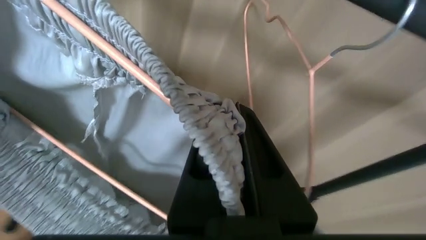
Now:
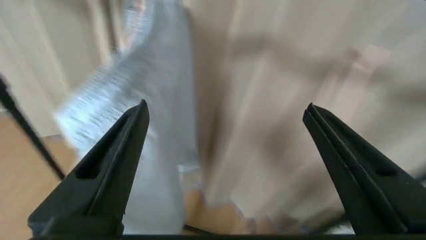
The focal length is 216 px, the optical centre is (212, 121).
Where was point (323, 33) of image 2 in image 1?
[292, 17]
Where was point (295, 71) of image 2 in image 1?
[260, 53]
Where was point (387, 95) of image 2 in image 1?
[343, 88]
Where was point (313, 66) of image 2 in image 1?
[278, 50]
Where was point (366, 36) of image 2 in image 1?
[332, 26]
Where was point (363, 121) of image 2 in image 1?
[318, 110]
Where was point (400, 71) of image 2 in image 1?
[358, 66]
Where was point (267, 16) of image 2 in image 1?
out of view
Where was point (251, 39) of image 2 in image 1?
[217, 12]
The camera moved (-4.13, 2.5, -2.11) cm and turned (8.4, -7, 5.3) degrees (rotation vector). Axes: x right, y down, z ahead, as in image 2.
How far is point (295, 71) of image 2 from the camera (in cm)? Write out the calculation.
In image 1: (260, 53)
Lens distortion: small
Without the rotation = (260, 53) rotated by (-8.4, 7, -5.3) degrees = (281, 80)
Parallax in x = 281 - 295 = -14 px
Pixels from centre = 281 - 212 = 69 px
Depth = (focal length * move right - pixels from centre * move ahead) / parallax = (216 * (-4.13) - 69 * (-2.11)) / (-14) = (-892.08 - (-145.59)) / (-14) = -746.49 / (-14) = 53.3 cm
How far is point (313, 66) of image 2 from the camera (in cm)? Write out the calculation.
In image 1: (278, 50)
Lens distortion: small
Without the rotation = (278, 50) rotated by (-8.4, 7, -5.3) degrees = (299, 74)
Parallax in x = 299 - 313 = -14 px
Pixels from centre = 299 - 212 = 87 px
Depth = (focal length * move right - pixels from centre * move ahead) / parallax = (216 * (-4.13) - 87 * (-2.11)) / (-14) = (-892.08 - (-183.57)) / (-14) = -708.51 / (-14) = 50.6 cm
